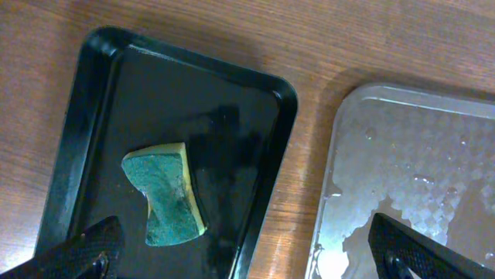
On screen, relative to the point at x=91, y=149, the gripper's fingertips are lower.
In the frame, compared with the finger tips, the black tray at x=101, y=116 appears higher.
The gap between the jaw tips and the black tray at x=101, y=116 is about 21.7cm.
